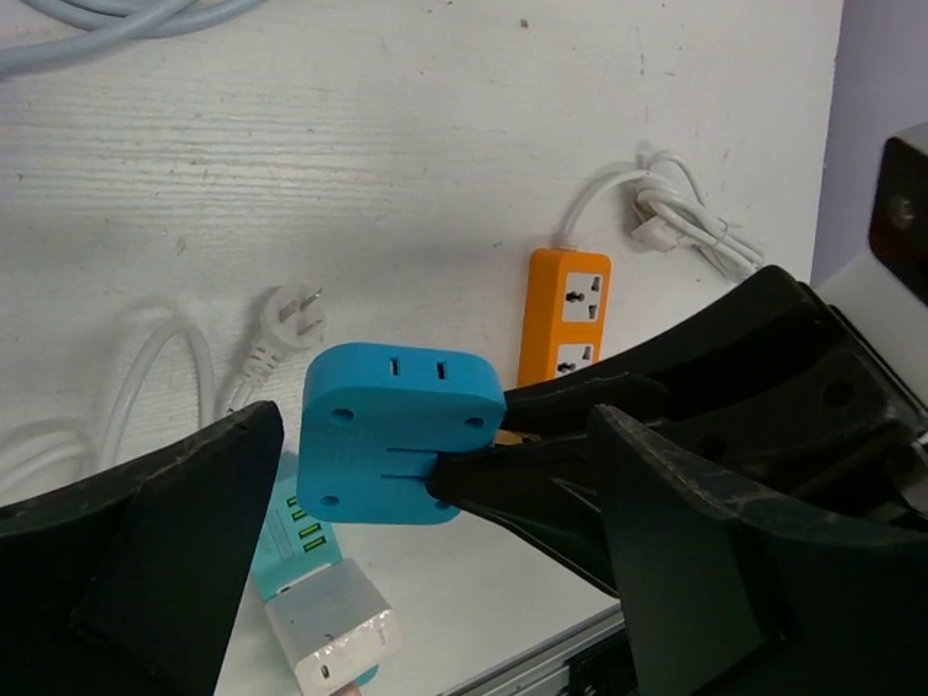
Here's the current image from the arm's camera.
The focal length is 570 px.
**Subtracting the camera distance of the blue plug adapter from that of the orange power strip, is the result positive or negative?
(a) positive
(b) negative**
(a)

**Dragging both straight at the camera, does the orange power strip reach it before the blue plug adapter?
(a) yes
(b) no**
(b)

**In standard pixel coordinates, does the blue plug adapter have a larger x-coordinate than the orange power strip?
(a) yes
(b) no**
(b)

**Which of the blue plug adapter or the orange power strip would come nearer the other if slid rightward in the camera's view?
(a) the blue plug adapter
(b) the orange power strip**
(a)

